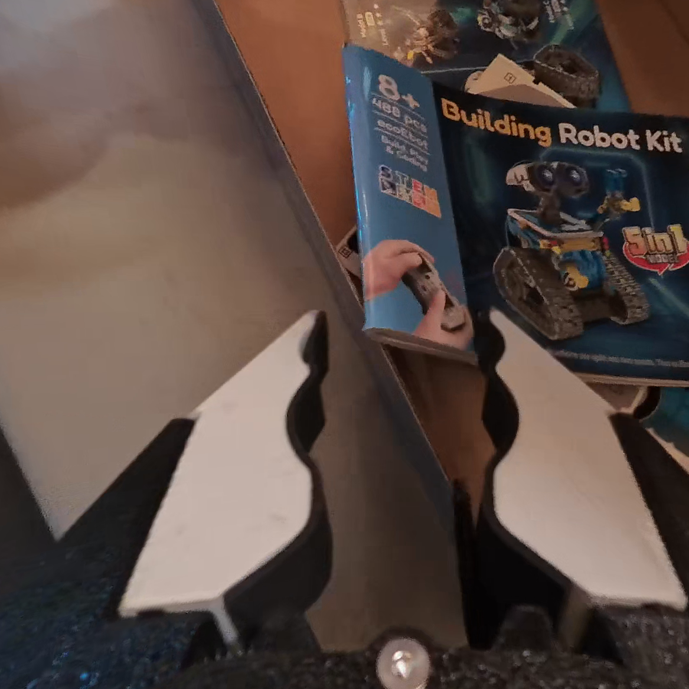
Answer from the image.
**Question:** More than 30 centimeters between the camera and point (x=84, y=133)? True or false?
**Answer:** false

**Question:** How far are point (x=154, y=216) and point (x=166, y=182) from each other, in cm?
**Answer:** approx 1.6 centimeters

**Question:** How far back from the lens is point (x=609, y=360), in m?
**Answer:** 0.171 meters or so.

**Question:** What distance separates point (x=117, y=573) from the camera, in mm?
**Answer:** I'd estimate 69 millimeters.

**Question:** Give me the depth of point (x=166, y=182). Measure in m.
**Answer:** I'd estimate 0.207 meters.

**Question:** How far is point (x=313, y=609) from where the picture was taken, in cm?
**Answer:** Around 16.4 centimeters.

